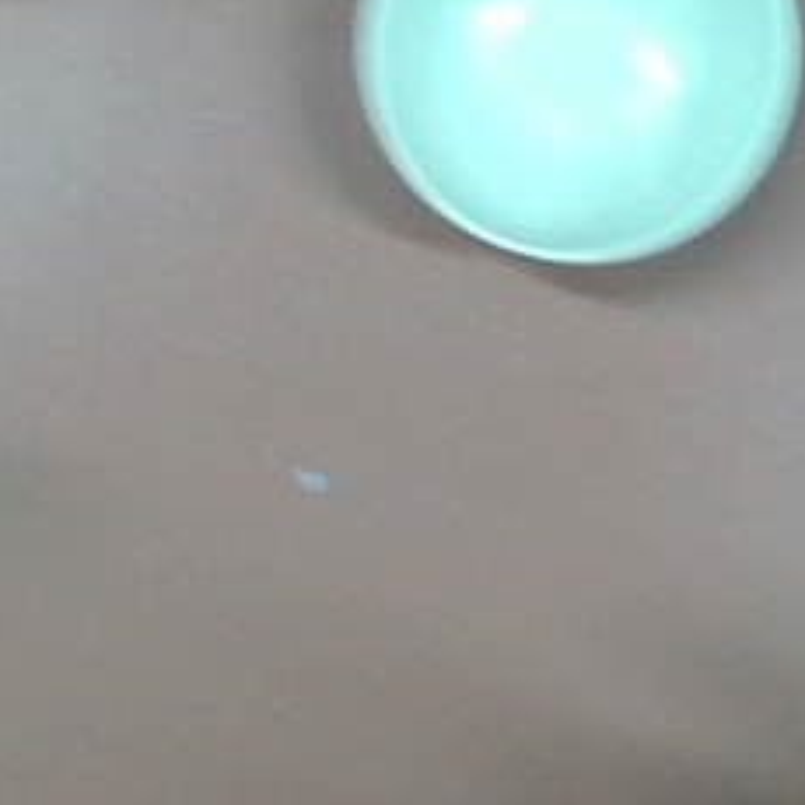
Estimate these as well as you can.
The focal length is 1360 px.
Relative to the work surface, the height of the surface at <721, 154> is 0.041 m.
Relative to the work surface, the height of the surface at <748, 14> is 0.043 m.
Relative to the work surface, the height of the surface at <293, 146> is 0.000 m.
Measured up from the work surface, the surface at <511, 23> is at 0.016 m.
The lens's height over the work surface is 0.485 m.
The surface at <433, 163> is 0.038 m above the work surface.
